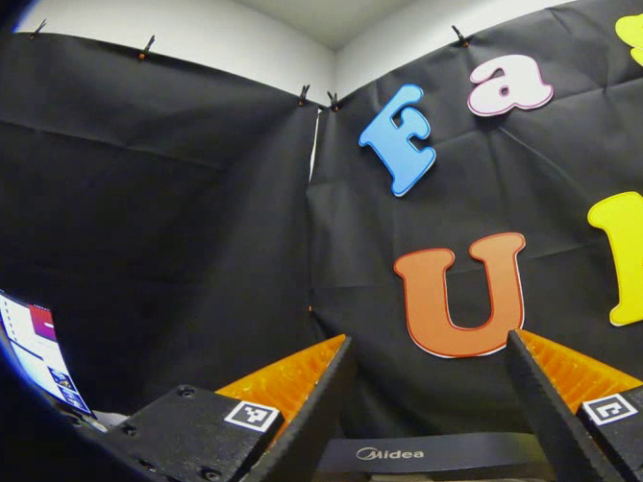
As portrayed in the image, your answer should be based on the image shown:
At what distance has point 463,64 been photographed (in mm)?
645

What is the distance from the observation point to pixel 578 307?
1.299 feet

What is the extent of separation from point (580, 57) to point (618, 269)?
57.5 centimetres

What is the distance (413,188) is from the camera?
70.1cm

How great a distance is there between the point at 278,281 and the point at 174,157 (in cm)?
45.9

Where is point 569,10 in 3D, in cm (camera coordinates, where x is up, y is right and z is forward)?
(72.1, 59.1, 37.7)

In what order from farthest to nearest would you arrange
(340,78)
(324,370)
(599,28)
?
(340,78), (599,28), (324,370)

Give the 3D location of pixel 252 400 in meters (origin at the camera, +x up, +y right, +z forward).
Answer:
(-0.063, -0.030, 0.093)

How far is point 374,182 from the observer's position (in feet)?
2.596

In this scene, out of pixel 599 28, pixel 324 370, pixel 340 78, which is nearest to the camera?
pixel 324 370

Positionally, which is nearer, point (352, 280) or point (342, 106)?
point (352, 280)

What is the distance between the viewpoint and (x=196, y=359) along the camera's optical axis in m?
0.644

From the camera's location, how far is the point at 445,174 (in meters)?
0.645

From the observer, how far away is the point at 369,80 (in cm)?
93.5

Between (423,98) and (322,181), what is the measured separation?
0.403 meters

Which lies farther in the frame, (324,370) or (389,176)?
(389,176)

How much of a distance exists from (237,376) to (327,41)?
1.549m

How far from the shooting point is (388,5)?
93.8 centimetres

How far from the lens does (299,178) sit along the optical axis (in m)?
0.921

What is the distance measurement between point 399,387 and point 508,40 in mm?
1050

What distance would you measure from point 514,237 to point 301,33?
1.385 metres

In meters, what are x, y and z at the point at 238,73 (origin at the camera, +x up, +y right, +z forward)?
(0.659, -0.366, 0.951)

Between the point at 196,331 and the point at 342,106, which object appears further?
the point at 342,106
